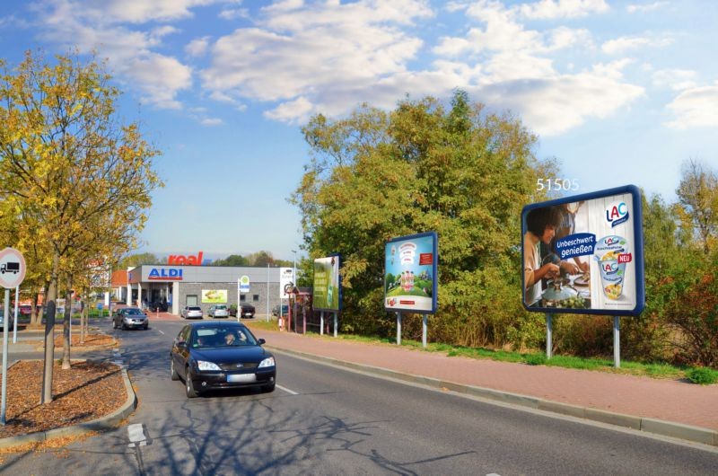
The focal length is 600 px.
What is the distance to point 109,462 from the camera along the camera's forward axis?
7.07m

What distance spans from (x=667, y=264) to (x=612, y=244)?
2.53 m

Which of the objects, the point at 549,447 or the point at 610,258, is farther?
the point at 610,258

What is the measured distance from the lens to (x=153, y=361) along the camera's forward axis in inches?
763

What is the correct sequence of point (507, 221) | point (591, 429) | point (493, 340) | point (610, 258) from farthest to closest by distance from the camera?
point (507, 221) > point (493, 340) > point (610, 258) > point (591, 429)

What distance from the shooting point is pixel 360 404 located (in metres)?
10.8

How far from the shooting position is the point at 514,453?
7.21 meters

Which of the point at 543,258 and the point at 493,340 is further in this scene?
the point at 493,340

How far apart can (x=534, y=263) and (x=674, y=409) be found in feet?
24.8

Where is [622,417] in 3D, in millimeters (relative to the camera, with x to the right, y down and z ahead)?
(3895, 2648, 8844)

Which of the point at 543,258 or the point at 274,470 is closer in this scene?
the point at 274,470

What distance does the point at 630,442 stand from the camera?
781 centimetres

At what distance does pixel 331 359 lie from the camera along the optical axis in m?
19.0

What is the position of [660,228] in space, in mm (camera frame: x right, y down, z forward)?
(16805, -526, 33375)

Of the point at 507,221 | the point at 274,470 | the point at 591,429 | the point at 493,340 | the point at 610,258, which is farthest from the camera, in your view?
the point at 507,221

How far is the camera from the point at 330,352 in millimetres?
21375

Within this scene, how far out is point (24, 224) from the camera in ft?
35.9

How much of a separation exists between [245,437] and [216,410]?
239cm

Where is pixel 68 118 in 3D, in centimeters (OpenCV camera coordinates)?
(-542, -224, 1117)

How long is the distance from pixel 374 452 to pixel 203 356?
567 centimetres

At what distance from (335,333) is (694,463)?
24040 mm

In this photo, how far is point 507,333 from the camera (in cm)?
1997

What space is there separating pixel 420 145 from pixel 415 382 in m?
18.8
